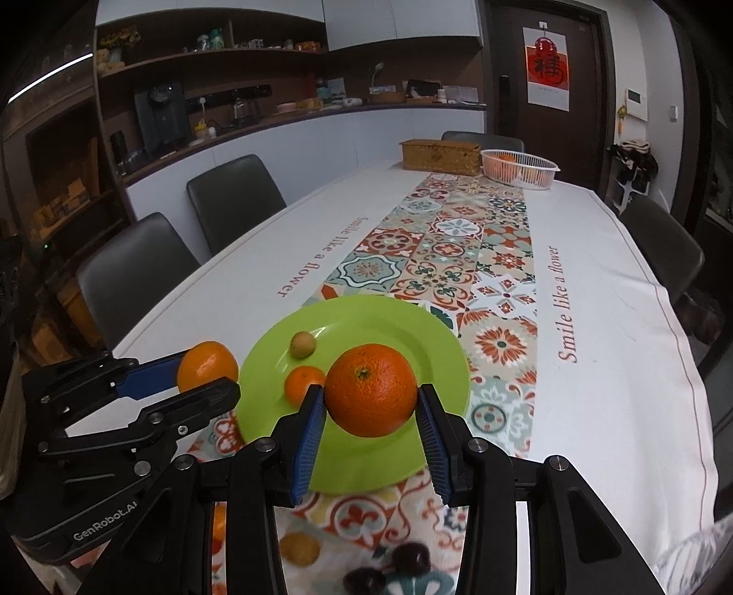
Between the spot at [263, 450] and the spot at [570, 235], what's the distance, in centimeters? 61.9 centimeters.
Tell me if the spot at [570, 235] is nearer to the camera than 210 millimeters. No.
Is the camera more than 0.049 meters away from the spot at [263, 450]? Yes.
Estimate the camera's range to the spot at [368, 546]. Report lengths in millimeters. 153 millimeters.
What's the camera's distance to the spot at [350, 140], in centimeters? 164.3 centimeters.
